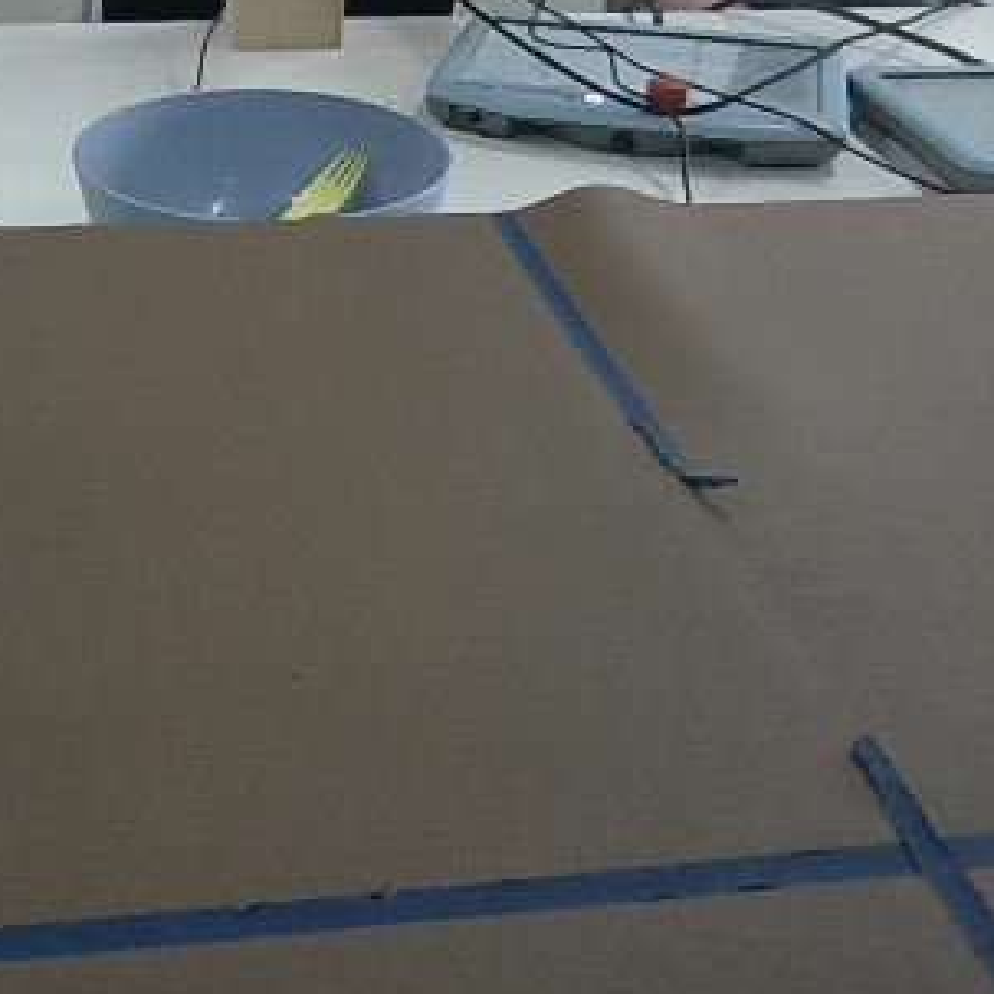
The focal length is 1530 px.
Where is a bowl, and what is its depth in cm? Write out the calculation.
Position in the image: (208, 152)
Opposite edges: (73, 155), (447, 155)
Apparent size = 447 - 73 = 374 px
Real size ≈ 19.4 cm
Distance = focal length * real size / apparent size = 1530 * 19.4 / 374 = 79.4 cm
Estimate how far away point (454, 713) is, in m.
0.407
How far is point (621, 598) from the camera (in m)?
0.452
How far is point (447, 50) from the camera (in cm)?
125.0
